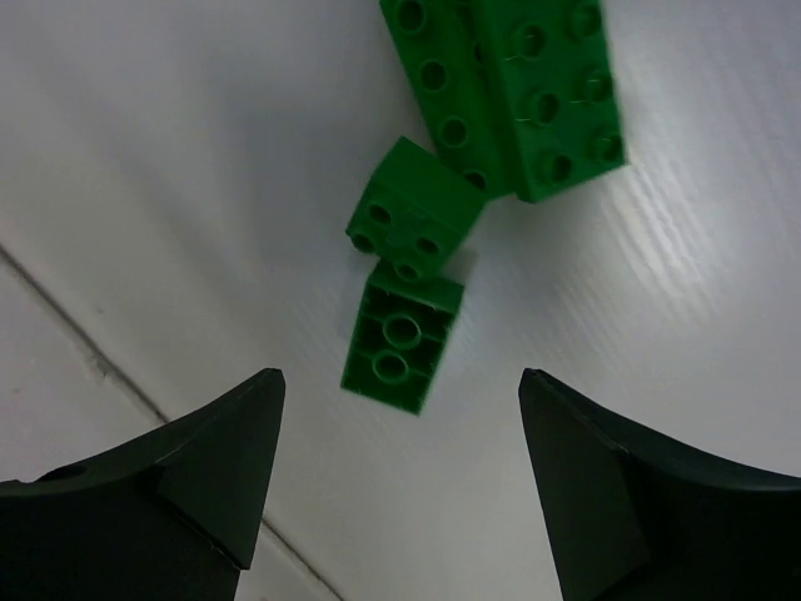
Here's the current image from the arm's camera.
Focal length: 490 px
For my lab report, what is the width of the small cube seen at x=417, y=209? 3.0 centimetres
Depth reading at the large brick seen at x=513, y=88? 12.4 centimetres
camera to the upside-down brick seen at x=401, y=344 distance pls 16.5 centimetres
